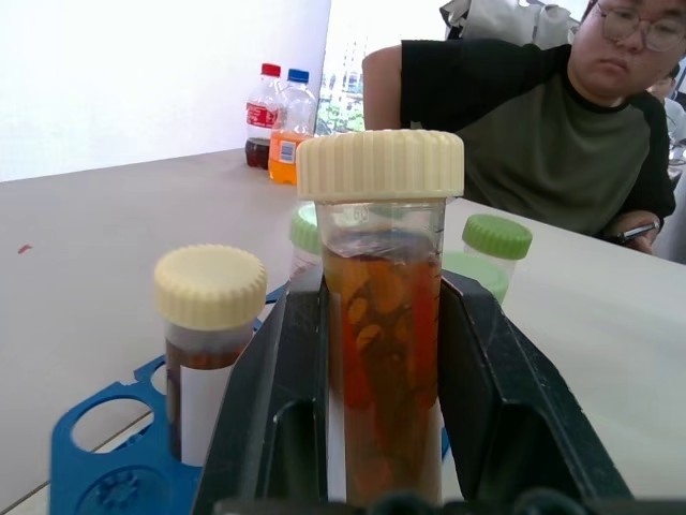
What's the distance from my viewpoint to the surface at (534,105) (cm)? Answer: 88.0 cm
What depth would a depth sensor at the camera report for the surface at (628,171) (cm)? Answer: 88.7 cm
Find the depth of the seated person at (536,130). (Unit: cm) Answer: 88.2 cm
